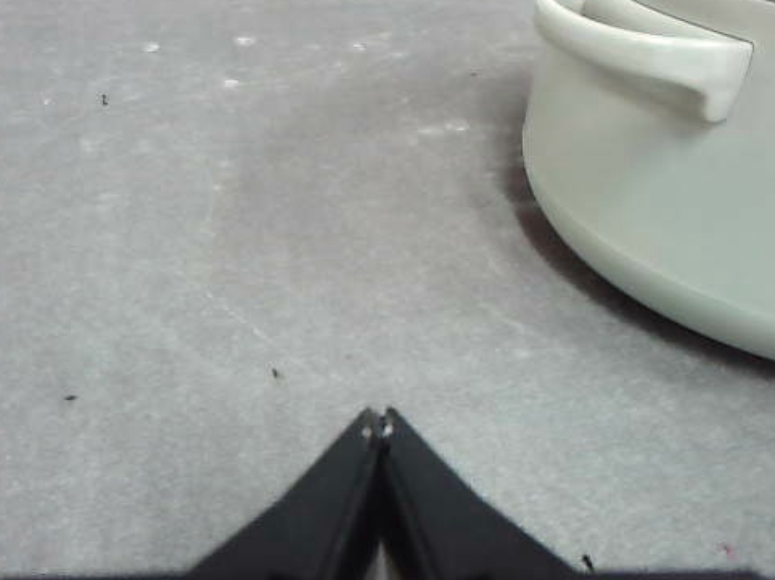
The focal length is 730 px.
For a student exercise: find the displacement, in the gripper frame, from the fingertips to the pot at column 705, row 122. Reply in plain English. The three-part move needed to put the fingertips on the pot is 9.8 centimeters right, 4.0 centimeters up and 10.8 centimeters forward.
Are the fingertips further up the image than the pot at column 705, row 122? No.
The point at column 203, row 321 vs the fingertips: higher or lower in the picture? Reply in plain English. The point at column 203, row 321 is higher in the picture.
